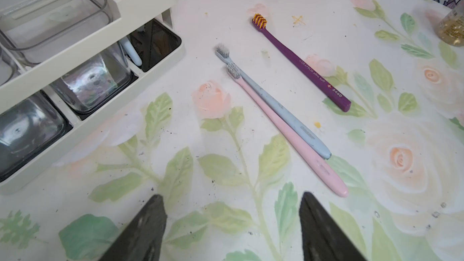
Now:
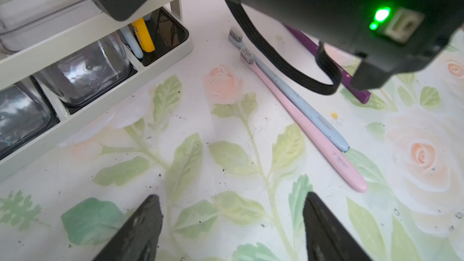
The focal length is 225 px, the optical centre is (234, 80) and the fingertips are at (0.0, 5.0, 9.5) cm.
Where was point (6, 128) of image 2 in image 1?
[23, 138]
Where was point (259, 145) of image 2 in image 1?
[246, 156]
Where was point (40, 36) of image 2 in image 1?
[55, 49]
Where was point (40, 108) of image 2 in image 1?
[55, 116]
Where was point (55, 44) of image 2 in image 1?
[70, 55]
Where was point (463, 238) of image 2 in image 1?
[439, 235]
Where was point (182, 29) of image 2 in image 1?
[174, 36]
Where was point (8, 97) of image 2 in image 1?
[21, 112]
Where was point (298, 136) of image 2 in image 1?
[283, 146]
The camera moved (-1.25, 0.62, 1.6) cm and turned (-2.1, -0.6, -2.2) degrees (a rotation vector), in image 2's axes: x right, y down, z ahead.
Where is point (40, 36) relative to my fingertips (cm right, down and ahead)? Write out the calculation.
Same point in image 1: (55, 49)
Lens distortion: small, but non-square pixels can throw off triangulation
Depth ≈ 15.0 cm
Right of the camera ≈ -12.9 cm
Down from the camera ≈ -2.7 cm
Offset = (right, down, depth) − fingertips = (-12.9, -2.7, 15.0) − (0.0, 5.0, 9.5) = (-12.9, -7.7, 5.5) cm
Would the fingertips close on that exact spot? no
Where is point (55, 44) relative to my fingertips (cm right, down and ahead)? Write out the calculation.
Same point in image 1: (70, 55)
Lens distortion: small, but non-square pixels can throw off triangulation
Depth ≈ 15.4 cm
Right of the camera ≈ -12.2 cm
Down from the camera ≈ -2.3 cm
Offset = (right, down, depth) − fingertips = (-12.2, -2.3, 15.4) − (0.0, 5.0, 9.5) = (-12.2, -7.3, 5.9) cm
Would the fingertips close on that exact spot? no
